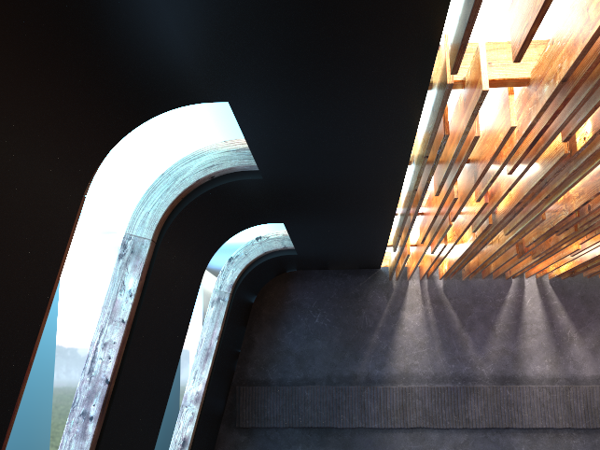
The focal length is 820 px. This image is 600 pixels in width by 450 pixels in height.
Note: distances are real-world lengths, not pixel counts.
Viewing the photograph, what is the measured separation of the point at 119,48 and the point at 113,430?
290 centimetres

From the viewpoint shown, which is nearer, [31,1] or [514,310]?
[31,1]

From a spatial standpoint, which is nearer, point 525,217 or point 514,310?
point 525,217

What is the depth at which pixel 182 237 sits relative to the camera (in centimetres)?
546

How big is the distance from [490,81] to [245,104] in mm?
1082

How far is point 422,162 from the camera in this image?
4273mm

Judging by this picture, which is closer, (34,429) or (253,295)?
(34,429)

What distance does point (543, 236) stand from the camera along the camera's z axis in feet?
22.3

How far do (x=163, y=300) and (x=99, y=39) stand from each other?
2.94m

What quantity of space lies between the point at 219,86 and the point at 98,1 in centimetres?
93

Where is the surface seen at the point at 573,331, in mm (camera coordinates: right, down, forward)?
(3073, 1187, 9533)

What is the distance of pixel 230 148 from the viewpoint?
5.01 m

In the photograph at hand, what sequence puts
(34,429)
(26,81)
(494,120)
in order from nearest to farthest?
(26,81), (494,120), (34,429)

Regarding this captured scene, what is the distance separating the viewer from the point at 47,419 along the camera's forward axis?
6.42 metres

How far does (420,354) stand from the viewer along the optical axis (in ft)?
31.5

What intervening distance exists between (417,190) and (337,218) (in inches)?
47.0

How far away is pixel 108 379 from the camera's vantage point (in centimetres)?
480

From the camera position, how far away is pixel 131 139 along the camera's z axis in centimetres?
604

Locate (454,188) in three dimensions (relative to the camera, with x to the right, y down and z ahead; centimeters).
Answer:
(97, -23, 518)

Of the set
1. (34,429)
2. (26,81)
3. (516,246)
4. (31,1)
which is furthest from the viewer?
(516,246)

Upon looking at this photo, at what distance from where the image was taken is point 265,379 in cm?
965

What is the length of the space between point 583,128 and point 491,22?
0.69m

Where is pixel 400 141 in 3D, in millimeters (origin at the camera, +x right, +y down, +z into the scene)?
(528, -439, 4298)
